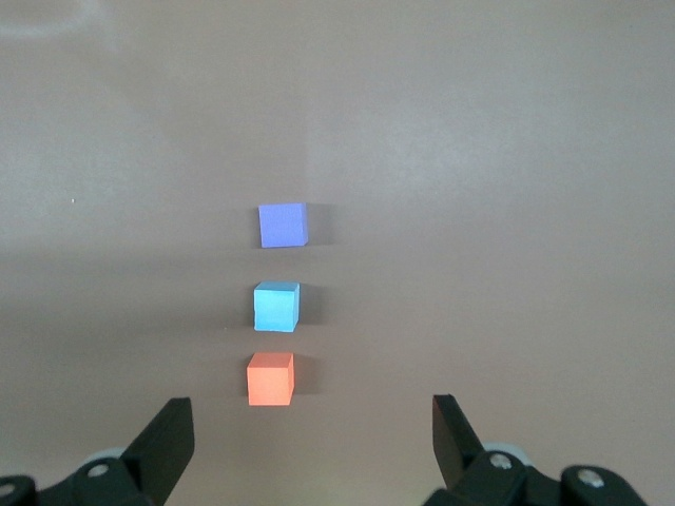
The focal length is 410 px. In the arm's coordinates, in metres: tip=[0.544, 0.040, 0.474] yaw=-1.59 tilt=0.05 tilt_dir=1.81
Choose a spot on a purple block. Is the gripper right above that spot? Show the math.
Purple block: pixel (282, 226)
Where the gripper would land: (345, 253)
Error right in the picture ≈ -0.086 m
Error up in the picture ≈ 0.047 m
Picture right, in the arm's axes = (cos(yaw), sin(yaw)) = (cos(-1.59), sin(-1.59)) = (-0.019, -1.000)
Picture up, in the arm's axes = (-sin(yaw), cos(yaw)) = (1.000, -0.019)
Move = error right × picture right + error up × picture up = -0.086 × (-0.019, -1.000) + 0.047 × (1.000, -0.019) = (0.049, 0.085) m
Target = tip + move = (0.544, 0.040) + (0.049, 0.085) = (0.593, 0.125) m
Length of the move = √(0.049² + 0.085²) = 0.098 m
Lined up (within 0.02 m)? 0.098 ≥ 0.02, so no
